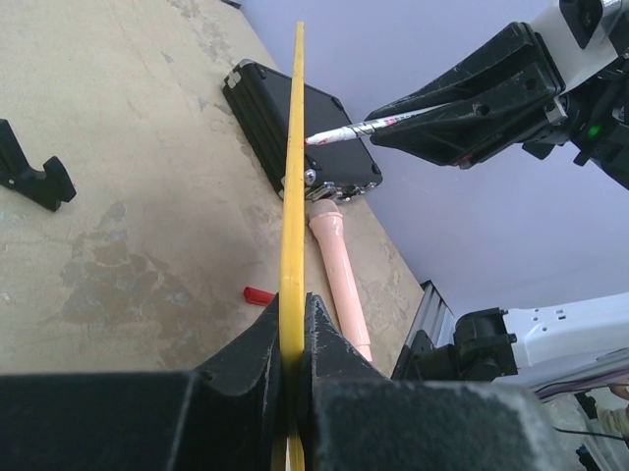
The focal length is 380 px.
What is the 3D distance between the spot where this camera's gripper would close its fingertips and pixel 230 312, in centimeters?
23.4

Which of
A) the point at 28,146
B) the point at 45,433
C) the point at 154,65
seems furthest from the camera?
the point at 154,65

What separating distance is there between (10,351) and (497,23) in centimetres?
78.7

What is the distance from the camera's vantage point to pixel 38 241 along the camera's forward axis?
0.859 ft

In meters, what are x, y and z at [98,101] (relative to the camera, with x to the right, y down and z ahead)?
(-0.215, -0.133, 0.367)

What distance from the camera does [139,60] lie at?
447 millimetres

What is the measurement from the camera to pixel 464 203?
755 mm

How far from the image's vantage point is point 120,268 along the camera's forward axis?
0.30 meters

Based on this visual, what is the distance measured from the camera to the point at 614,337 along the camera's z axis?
44.9 centimetres

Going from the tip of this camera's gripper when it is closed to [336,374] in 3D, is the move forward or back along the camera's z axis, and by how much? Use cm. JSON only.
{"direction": "back", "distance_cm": 7.4}

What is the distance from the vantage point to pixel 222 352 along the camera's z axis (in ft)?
0.28

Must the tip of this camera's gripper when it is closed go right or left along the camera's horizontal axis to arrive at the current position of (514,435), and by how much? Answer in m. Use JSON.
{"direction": "right", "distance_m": 0.024}

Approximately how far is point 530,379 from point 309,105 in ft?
2.27

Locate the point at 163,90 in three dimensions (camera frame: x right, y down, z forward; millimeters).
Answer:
(-188, -177, 455)

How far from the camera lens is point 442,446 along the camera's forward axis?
30mm

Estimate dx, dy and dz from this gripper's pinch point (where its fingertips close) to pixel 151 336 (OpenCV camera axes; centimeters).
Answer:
(-12.1, 5.0, 14.3)

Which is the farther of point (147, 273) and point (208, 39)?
point (208, 39)

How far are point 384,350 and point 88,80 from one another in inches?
19.09

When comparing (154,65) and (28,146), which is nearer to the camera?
(28,146)

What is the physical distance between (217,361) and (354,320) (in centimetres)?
41.1

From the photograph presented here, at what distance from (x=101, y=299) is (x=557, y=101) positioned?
35.1 cm

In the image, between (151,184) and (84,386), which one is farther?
(151,184)

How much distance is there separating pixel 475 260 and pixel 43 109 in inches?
28.70

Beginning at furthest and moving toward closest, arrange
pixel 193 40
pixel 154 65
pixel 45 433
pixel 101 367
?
pixel 193 40, pixel 154 65, pixel 101 367, pixel 45 433

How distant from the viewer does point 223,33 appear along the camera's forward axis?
66.9 cm

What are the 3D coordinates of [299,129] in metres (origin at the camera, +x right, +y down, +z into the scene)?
(-0.008, -0.040, 0.140)

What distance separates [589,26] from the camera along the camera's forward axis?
23.7 centimetres
